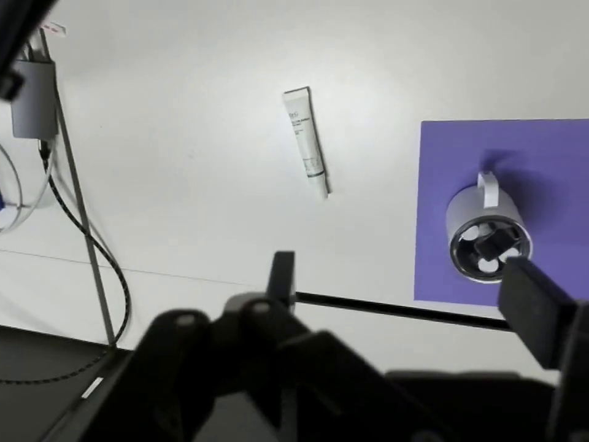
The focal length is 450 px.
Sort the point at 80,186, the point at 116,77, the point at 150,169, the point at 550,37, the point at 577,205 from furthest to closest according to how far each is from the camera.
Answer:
the point at 80,186 → the point at 150,169 → the point at 116,77 → the point at 577,205 → the point at 550,37

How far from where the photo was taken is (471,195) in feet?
1.72

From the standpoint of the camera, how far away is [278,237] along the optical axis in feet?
2.17

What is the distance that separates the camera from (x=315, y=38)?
0.53m

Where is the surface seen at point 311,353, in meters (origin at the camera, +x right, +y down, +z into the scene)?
(0.004, 0.028, 0.093)

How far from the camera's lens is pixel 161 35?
57.8 cm

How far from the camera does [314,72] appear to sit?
0.55 m

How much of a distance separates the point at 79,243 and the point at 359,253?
1.511 feet

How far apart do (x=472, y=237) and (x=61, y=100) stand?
1.911 feet

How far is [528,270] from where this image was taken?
143 mm

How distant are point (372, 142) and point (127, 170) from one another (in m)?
0.36

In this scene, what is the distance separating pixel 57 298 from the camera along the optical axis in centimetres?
82.4

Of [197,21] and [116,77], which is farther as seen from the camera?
[116,77]

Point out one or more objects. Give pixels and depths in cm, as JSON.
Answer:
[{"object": "tube", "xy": [304, 132], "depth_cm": 56.9}]

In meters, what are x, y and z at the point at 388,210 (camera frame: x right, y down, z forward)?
(0.126, -0.014, 0.600)

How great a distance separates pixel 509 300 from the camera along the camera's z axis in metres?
0.15

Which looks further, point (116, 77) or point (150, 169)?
point (150, 169)

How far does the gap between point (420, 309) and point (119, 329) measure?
526 mm
